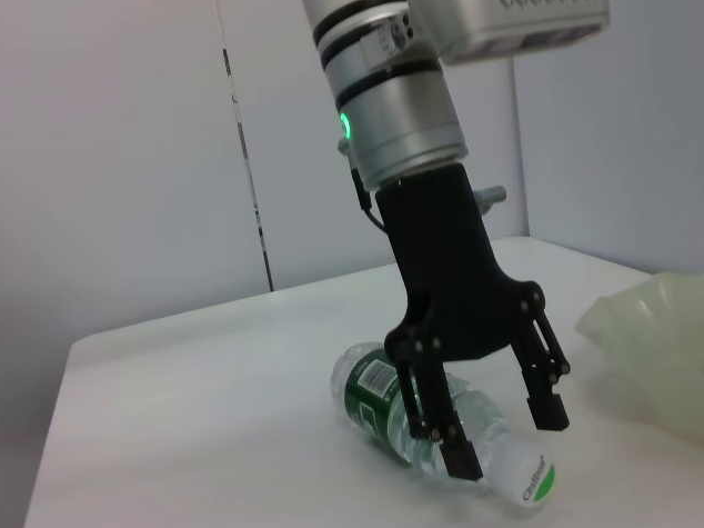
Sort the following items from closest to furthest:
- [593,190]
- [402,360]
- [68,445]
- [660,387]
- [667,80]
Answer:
[402,360]
[660,387]
[68,445]
[667,80]
[593,190]

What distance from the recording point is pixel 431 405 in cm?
31.1

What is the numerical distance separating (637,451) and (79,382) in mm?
498

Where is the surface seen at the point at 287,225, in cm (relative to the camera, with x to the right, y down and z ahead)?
(-8.4, -5.0, 86.5)

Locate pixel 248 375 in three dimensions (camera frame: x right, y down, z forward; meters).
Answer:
(-0.095, 0.101, 0.614)

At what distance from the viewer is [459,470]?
318mm

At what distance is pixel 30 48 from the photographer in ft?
2.390

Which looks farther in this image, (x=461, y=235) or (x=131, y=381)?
(x=131, y=381)

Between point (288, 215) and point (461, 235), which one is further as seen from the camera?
point (288, 215)

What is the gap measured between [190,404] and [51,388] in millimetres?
330

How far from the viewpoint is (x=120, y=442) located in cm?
52.4

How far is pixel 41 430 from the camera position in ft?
2.710

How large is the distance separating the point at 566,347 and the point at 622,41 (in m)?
0.325

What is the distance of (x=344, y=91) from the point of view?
1.083 feet

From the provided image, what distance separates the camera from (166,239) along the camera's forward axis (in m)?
0.822

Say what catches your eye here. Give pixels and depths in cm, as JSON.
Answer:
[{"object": "bottle", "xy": [481, 422], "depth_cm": 37.7}]

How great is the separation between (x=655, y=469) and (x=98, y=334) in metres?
0.622

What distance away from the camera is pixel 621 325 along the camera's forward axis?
0.500 meters
